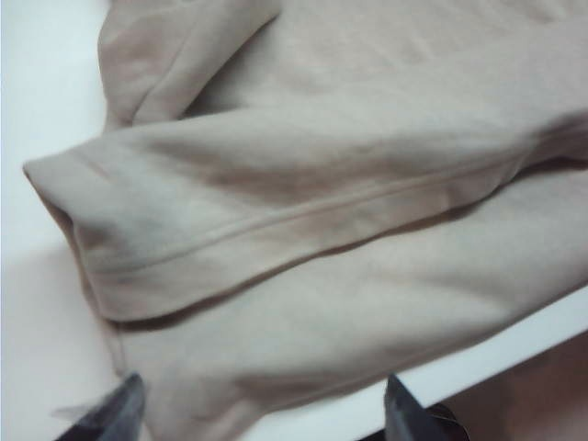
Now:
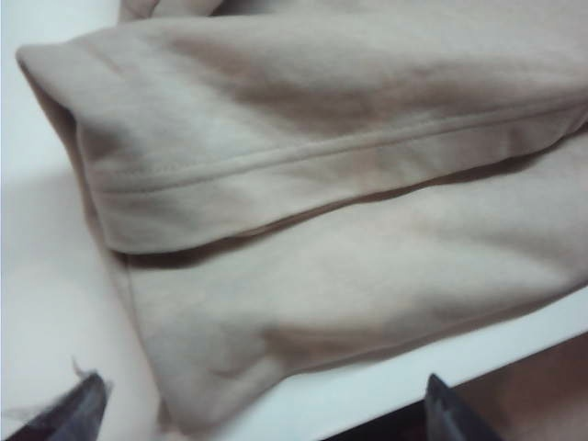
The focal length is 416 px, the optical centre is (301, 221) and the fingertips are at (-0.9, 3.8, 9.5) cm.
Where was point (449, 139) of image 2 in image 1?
[394, 198]
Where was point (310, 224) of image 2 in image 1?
[278, 279]
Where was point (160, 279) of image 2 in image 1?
[147, 340]
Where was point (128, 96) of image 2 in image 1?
[115, 196]
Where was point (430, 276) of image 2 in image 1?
[383, 318]
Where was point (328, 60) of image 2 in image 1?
[283, 147]
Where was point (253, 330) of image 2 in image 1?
[227, 379]
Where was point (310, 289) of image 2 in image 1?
[277, 339]
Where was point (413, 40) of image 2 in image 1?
[355, 123]
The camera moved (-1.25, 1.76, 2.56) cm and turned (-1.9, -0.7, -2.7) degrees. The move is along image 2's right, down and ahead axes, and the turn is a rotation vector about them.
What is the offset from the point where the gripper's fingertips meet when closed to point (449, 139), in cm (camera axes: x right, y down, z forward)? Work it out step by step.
Same point in image 1: (394, 198)
Lens distortion: small
Without the rotation = (394, 198) rotated by (1.9, 0.7, 2.7) degrees = (401, 189)
Parallax in y = 189 - 139 = 50 px
Pixels from centre = 189 - 221 = -32 px
Depth = (focal length × move down - pixels from centre × move ahead) / parallax = (416 × 1.76 - (-32) × 2.56) / 50 = (732.16 - (-81.92)) / 50 = 814.08 / 50 = 16.3 cm
Right of the camera = (x - centre x) × depth / focal length = (449 - 301) × 16.3 / 416 = 5.8 cm
Down from the camera = (y - centre y) × depth / focal length = (139 - 221) × 16.3 / 416 = -3.2 cm
Offset = (right, down, depth) - fingertips = (5.8, -3.2, 16.3) - (-0.9, 3.8, 9.5) = (6.7, -7.0, 6.8) cm
Would closing now pinch that exact spot? no
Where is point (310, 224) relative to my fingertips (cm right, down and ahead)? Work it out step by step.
Same point in image 1: (278, 279)
Lens distortion: small
Without the rotation = (278, 279) rotated by (1.9, 0.7, 2.7) degrees = (281, 264)
Parallax in y = 264 - 224 = 40 px
Pixels from centre = 264 - 221 = 43 px
Depth = (focal length × move down - pixels from centre × move ahead) / parallax = (416 × 1.76 - 43 × 2.56) / 40 = (732.16 - 110.08) / 40 = 622.08 / 40 = 15.6 cm
Right of the camera = (x - centre x) × depth / focal length = (310 - 301) × 15.6 / 416 = 0.3 cm
Down from the camera = (y - centre y) × depth / focal length = (224 - 221) × 15.6 / 416 = 0.1 cm
Offset = (right, down, depth) - fingertips = (0.3, 0.1, 15.6) - (-0.9, 3.8, 9.5) = (1.2, -3.7, 6.1) cm
Would closing now pinch that exact spot? no
